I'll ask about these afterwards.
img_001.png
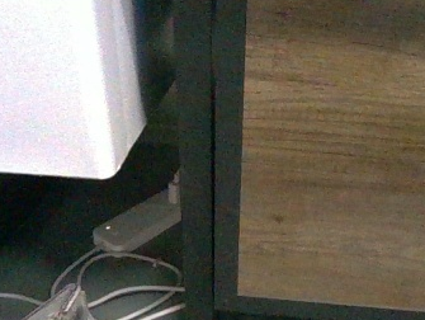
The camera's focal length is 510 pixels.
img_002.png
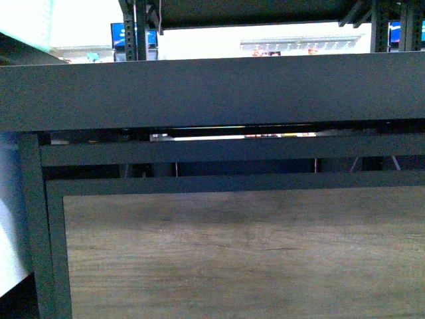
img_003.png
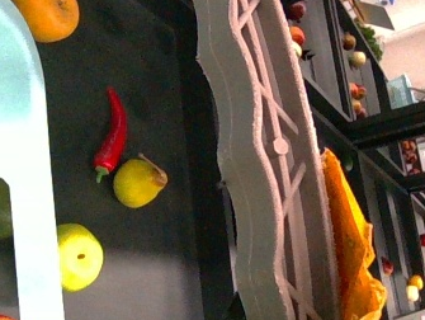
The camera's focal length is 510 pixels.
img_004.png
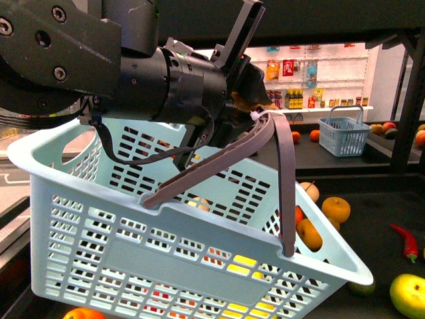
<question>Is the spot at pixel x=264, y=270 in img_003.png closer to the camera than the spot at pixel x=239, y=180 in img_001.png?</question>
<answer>yes</answer>
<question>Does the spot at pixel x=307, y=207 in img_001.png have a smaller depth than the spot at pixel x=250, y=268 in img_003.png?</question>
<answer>no</answer>
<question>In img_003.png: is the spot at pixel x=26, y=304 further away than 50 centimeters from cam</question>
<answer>no</answer>
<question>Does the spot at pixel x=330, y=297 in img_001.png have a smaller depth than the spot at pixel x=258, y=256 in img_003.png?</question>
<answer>no</answer>
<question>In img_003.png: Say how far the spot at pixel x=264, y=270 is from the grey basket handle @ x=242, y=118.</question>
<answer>approximately 2.5 centimeters</answer>
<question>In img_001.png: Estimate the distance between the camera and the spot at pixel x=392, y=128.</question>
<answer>approximately 50.5 centimeters</answer>
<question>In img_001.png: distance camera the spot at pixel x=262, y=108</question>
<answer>approximately 52.1 centimeters</answer>
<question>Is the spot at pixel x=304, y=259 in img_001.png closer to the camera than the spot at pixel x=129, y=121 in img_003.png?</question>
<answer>yes</answer>
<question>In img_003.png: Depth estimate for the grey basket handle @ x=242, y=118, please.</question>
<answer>approximately 8.3 centimeters</answer>
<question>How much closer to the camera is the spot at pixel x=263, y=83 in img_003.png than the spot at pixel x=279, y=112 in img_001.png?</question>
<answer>43.1 centimeters</answer>
